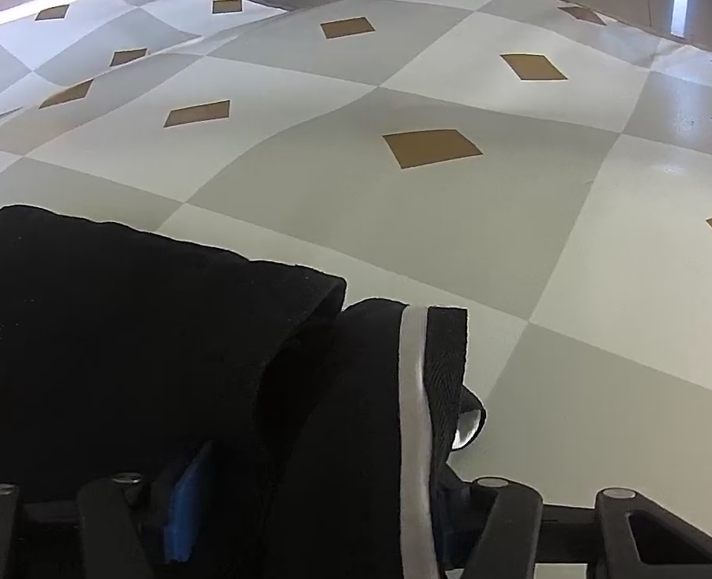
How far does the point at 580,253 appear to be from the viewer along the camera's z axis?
8.98 inches

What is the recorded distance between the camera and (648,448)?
0.164m

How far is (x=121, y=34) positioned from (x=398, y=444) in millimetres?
773

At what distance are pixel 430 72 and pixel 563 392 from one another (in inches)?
11.91

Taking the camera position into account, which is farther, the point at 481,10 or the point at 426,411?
the point at 481,10

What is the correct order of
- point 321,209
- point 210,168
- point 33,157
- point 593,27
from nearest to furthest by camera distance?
point 321,209 → point 210,168 → point 33,157 → point 593,27

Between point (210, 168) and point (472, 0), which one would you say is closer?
point (210, 168)

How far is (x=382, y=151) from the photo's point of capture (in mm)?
296

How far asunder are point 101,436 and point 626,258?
0.667 ft

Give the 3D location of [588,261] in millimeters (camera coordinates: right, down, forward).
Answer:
(94, -12, 224)

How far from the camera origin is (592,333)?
199mm

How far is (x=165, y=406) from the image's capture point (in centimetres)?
12.8

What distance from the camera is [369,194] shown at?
269 millimetres

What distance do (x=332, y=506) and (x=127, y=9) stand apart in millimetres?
829

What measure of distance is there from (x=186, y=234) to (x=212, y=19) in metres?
0.618

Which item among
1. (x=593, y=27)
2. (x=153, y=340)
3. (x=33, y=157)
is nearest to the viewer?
(x=153, y=340)

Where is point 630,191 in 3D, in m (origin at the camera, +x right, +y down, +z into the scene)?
(0.131, -0.047, 0.255)

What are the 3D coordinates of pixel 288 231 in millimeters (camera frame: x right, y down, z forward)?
(-30, -26, 257)

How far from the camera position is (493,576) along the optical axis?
0.214 ft

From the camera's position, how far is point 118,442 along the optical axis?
0.128 m

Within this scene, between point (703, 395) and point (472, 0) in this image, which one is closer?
point (703, 395)

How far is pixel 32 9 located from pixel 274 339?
83.0cm

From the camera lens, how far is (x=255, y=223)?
0.864 ft
